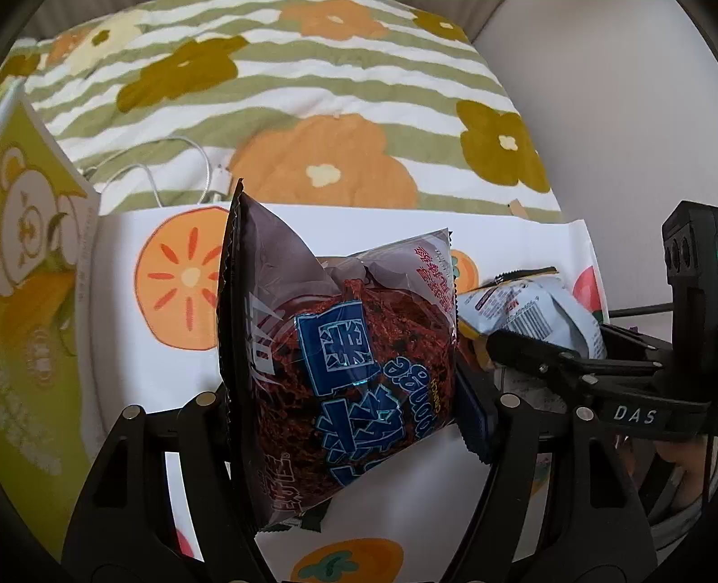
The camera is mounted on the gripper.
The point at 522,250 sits 22.5cm from the camera.
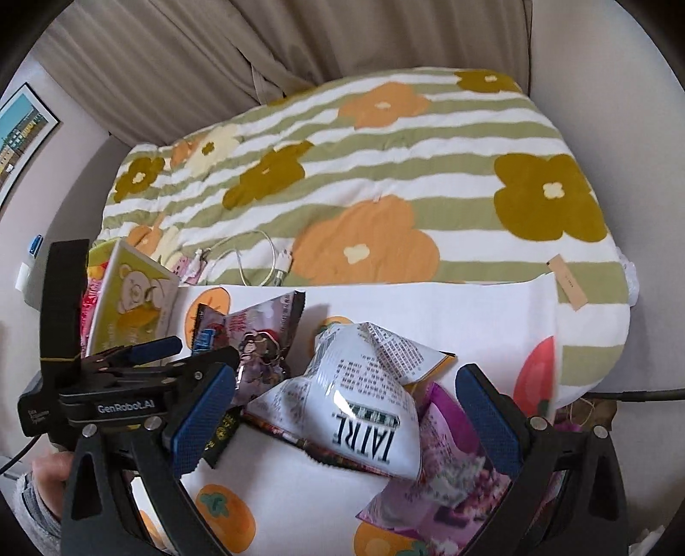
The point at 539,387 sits 14.7cm from the camera.
